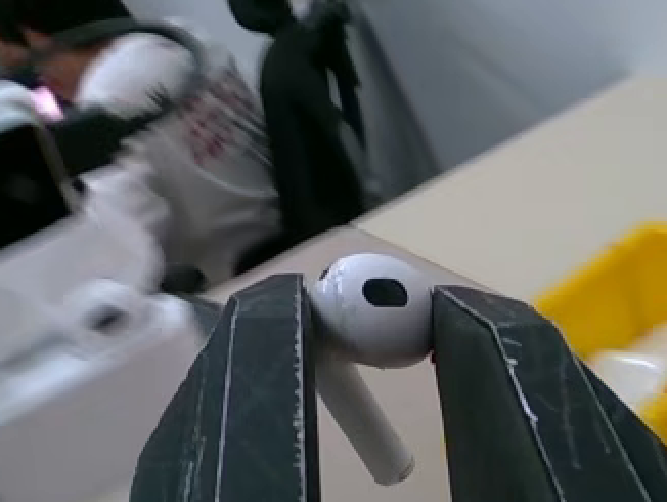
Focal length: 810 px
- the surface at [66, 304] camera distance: 16.3 cm.
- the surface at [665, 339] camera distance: 43.5 cm.
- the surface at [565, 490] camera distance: 6.2 cm.
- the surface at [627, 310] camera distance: 44.1 cm.
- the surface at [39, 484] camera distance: 15.5 cm.
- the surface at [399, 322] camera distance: 9.8 cm.
